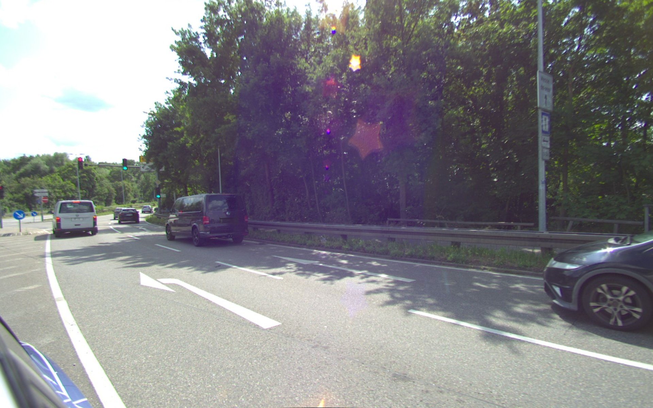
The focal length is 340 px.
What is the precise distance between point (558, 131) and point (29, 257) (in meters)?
17.0

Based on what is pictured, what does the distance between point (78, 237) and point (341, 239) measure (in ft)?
54.0

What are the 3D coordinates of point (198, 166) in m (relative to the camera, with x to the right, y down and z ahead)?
(-12.52, -3.61, 34.60)

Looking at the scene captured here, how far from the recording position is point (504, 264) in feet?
24.2

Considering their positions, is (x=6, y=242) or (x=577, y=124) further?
(x=6, y=242)

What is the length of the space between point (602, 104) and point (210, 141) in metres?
18.7

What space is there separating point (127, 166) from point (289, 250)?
2925 centimetres

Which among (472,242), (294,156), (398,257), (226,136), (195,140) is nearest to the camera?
(472,242)

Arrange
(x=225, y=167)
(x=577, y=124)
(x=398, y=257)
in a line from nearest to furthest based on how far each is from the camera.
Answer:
(x=398, y=257)
(x=577, y=124)
(x=225, y=167)

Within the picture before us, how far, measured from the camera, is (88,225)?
60.4ft

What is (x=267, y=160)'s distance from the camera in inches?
693

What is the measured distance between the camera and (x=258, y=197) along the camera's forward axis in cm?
2421

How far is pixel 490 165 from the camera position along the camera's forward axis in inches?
534

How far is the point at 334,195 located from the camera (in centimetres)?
1981

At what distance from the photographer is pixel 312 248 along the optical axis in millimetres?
11579

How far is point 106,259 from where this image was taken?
32.7ft

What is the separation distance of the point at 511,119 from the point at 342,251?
8.38m

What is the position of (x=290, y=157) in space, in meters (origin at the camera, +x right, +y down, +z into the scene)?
(-1.42, -2.02, 15.71)

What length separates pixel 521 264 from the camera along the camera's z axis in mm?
7165

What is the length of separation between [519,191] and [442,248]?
4.82m

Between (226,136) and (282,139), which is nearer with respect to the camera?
(282,139)

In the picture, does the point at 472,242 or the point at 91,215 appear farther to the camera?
the point at 91,215

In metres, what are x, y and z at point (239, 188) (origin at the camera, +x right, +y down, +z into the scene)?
(-6.27, -1.04, 25.98)
